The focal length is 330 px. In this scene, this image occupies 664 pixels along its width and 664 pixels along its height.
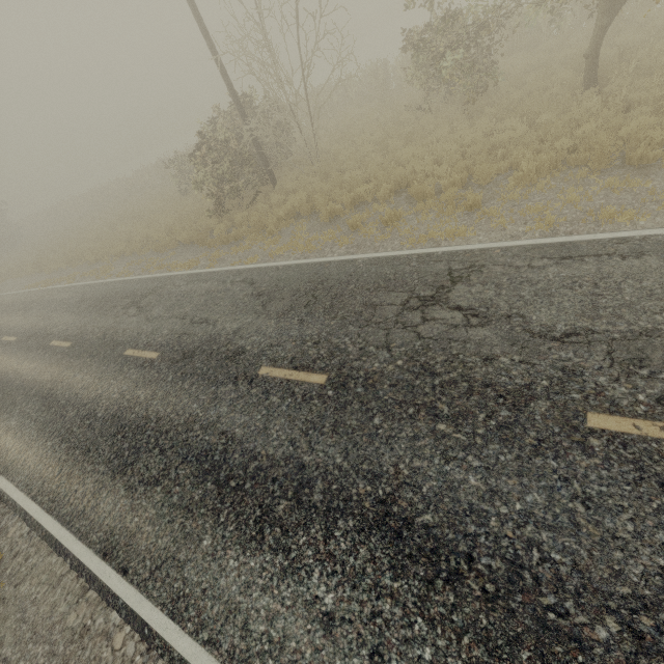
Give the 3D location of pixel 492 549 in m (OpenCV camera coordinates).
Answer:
(1.57, 2.12, 3.24)

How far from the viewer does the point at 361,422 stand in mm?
4738

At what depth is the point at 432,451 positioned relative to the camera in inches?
161

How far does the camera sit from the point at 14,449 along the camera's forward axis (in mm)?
7934

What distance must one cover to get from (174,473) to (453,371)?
4.73 m

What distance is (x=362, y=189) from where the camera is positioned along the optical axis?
393 inches

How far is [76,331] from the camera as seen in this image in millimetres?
11469

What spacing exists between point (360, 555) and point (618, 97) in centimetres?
1140

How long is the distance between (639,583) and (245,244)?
11.9 m

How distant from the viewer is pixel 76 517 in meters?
5.72

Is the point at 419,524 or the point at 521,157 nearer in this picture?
the point at 419,524

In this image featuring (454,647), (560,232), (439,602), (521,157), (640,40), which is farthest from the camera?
(640,40)

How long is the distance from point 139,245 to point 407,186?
1317 centimetres

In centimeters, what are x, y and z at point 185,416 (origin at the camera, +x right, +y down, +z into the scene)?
(-278, 160, 629)

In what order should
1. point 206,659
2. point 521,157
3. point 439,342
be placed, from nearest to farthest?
point 206,659, point 439,342, point 521,157

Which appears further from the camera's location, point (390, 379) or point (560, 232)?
point (560, 232)

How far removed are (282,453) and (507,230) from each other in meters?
6.12

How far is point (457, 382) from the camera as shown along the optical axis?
4598 mm

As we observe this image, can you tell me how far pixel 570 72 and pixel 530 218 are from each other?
741 centimetres

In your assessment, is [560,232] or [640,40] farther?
[640,40]

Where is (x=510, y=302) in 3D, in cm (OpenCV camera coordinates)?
(282, -47, 524)

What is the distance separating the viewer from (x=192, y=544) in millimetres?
4527
